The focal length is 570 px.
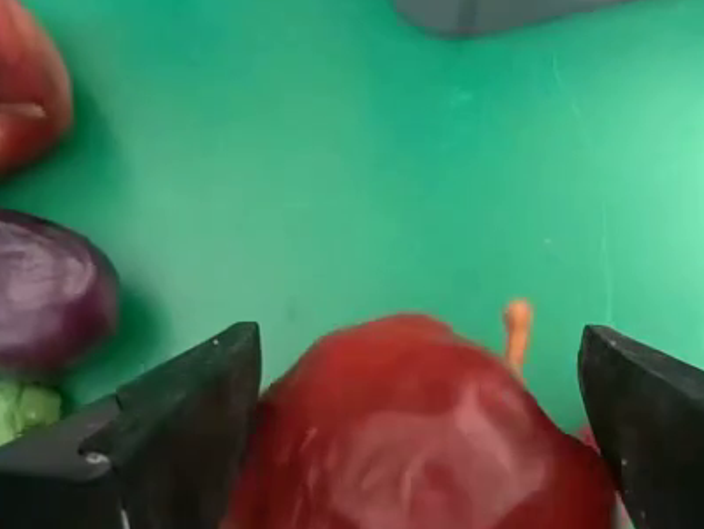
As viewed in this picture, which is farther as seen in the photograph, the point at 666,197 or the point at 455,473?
the point at 666,197

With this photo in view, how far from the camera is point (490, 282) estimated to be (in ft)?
0.570

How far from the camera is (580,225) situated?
180mm

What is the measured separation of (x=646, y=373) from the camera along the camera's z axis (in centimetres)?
8.4

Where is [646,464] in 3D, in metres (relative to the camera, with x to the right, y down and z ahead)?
(0.044, 0.030, 0.084)

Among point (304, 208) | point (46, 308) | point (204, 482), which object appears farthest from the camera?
point (304, 208)

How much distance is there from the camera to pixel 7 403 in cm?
13.9

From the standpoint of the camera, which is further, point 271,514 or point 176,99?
point 176,99

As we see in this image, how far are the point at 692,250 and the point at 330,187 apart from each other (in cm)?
11.8

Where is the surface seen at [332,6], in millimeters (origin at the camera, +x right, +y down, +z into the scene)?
(-7, -98, 213)

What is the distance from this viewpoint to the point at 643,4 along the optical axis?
21.4 centimetres

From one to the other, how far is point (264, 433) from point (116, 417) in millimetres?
37

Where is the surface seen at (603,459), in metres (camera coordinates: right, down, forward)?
(0.044, 0.034, 0.098)

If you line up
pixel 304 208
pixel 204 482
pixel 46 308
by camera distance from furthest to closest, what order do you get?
pixel 304 208 > pixel 46 308 > pixel 204 482

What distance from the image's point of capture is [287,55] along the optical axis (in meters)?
0.205

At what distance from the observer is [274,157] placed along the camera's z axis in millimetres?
189

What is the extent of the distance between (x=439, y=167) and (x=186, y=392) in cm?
13.3

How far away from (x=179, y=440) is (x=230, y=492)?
26 mm

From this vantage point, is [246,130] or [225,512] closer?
[225,512]

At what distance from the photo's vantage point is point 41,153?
17.5 cm

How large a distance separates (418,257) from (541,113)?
7.1 centimetres

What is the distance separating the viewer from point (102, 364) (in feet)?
0.542

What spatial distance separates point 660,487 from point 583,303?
0.097m
